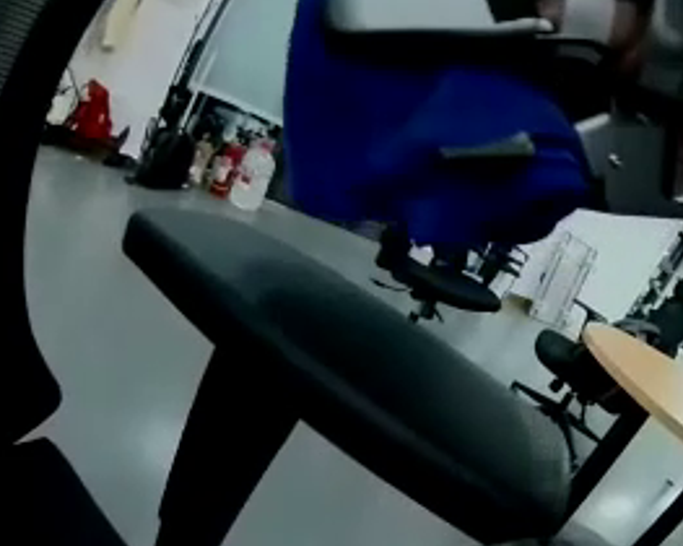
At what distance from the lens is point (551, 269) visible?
13.687ft

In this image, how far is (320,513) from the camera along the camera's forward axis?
43.01 inches

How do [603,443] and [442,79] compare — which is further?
[603,443]

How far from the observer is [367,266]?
127.76 inches

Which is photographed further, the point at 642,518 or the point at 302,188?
the point at 642,518

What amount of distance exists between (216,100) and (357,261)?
1.906 metres

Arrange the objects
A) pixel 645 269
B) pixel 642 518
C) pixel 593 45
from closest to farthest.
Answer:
pixel 593 45 < pixel 642 518 < pixel 645 269

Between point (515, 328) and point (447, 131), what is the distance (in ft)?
11.388

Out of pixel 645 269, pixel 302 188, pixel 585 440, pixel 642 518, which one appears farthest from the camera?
pixel 645 269

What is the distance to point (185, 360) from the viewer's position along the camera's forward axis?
1.587m

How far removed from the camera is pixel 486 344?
2.654 meters

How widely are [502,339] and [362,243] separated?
1.614 meters

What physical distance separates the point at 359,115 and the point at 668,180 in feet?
0.445

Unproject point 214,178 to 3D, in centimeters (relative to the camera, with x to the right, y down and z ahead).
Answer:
(-101.9, -74.2, 341.0)

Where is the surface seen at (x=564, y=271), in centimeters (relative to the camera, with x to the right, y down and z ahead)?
(257.7, -9.9, 419.1)

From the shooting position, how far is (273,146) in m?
3.725

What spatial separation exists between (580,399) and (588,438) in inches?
15.20

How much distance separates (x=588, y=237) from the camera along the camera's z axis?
13.541ft

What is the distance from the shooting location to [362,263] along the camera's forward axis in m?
3.254

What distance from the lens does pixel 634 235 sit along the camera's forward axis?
4191 millimetres

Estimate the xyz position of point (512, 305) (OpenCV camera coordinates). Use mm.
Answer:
(1845, 323, 4090)

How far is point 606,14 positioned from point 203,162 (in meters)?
3.493

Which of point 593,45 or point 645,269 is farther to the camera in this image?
point 645,269
